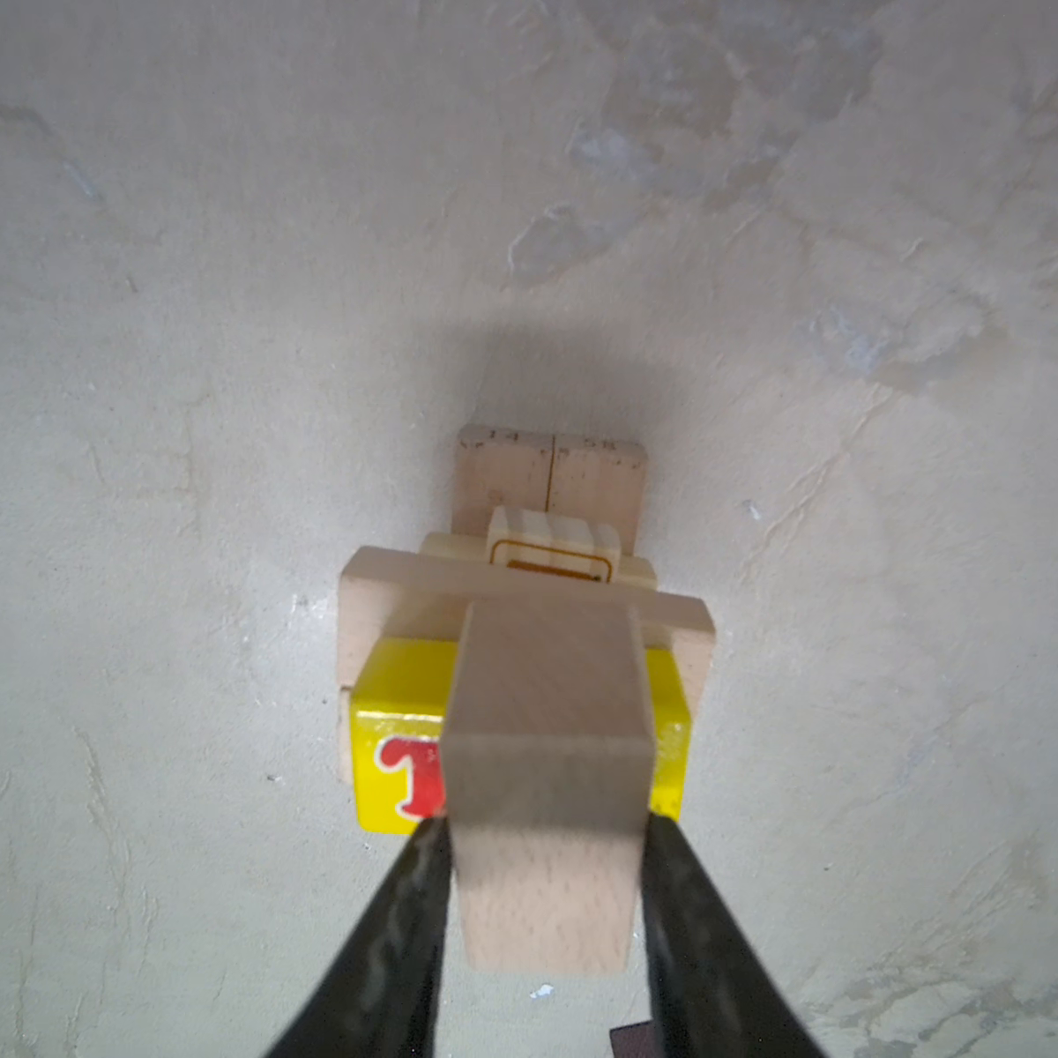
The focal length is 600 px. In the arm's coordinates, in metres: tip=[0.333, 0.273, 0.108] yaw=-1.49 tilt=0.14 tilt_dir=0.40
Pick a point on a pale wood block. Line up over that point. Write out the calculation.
Pale wood block: at (547, 696)
Going straight down, the gripper lands at: (541, 861)
Offset right in the image ≈ 0.001 m
Offset up in the image ≈ 0.028 m
Image right, in the arm's axes = (cos(yaw), sin(yaw)) = (cos(-1.49), sin(-1.49)) = (0.081, -0.997)
Image up, in the arm's axes = (-sin(yaw), cos(yaw)) = (0.997, 0.081)
Move = offset right × image right + offset up × image up = 0.001 × (0.081, -0.997) + 0.028 × (0.997, 0.081) = (0.028, 0.001) m
New position = tip + move = (0.333, 0.273) + (0.028, 0.001) = (0.361, 0.274) m
Length of the move = √(0.028² + 0.001²) = 0.028 m
Lined up already (within 0.02 m)? 0.028 ≥ 0.02, so no
